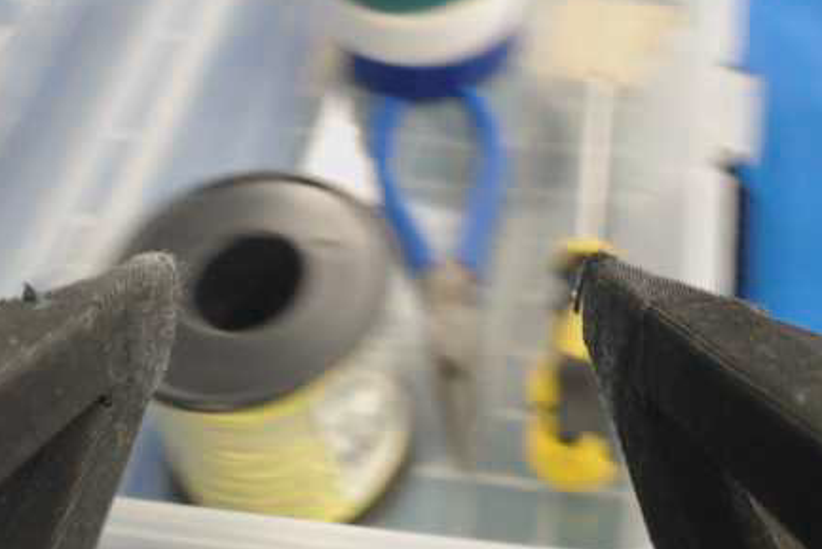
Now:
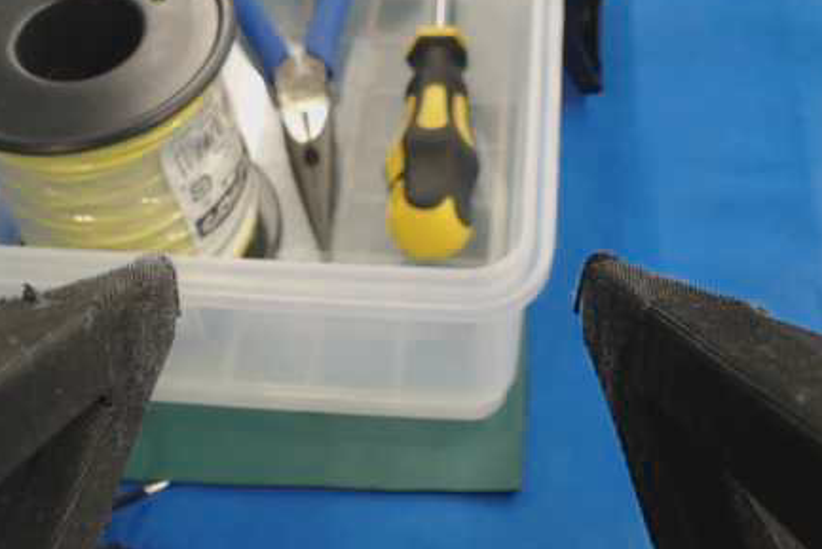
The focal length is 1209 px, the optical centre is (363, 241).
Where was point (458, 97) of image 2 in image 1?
hidden
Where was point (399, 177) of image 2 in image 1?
[546, 409]
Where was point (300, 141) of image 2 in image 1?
[445, 355]
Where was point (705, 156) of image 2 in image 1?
out of view
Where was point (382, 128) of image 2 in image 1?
[529, 340]
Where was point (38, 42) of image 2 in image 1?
[208, 288]
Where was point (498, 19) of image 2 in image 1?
[649, 229]
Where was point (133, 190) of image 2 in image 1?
[288, 433]
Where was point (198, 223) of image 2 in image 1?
[347, 455]
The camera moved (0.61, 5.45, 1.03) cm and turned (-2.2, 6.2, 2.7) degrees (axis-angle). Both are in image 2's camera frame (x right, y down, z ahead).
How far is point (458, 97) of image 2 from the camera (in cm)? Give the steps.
Match in image 1: hidden, so can't triangulate
Estimated depth ~ 38.2 cm
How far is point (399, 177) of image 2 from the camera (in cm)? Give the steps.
Match in image 1: (546, 409)
Lens distortion: small
Corrected for the turn = (546, 409) rotated by (2.2, -6.2, -2.7) degrees = (420, 355)
Disparity in y = 355 - 177 = 178 px
Pixels from centre = 355 - 241 = 114 px
Depth = (focal length * move down - pixels from centre * move ahead) / disparity = (1209 * 5.45 - 114 * 1.03) / 178 = (6589.05 - 117.42) / 178 = 6471.63 / 178 = 36.4 cm
